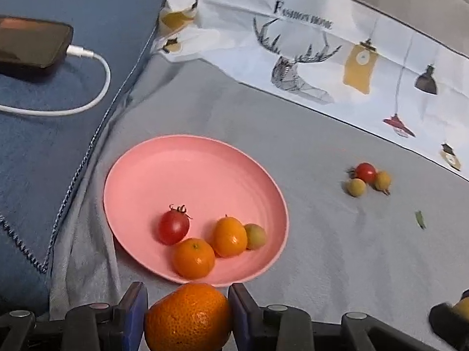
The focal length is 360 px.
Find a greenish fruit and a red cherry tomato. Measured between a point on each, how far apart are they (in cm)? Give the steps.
Greenish fruit: at (254, 236), depth ≈ 36.9 cm
Red cherry tomato: at (174, 226), depth ≈ 35.2 cm
Difference in the image plane ≈ 8.3 cm
Depth difference = 36.9 - 35.2 = 1.7 cm
Total distance = sqrt(difference in the image plane^2 + depth difference^2) = sqrt(8.3^2 + 1.7^2) = 8.5 cm
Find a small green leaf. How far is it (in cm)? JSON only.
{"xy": [420, 219], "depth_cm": 47.7}
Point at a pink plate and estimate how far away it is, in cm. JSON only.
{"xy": [195, 165], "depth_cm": 43.4}
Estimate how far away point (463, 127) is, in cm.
64.6
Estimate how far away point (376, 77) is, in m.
0.659
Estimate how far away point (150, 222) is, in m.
0.373
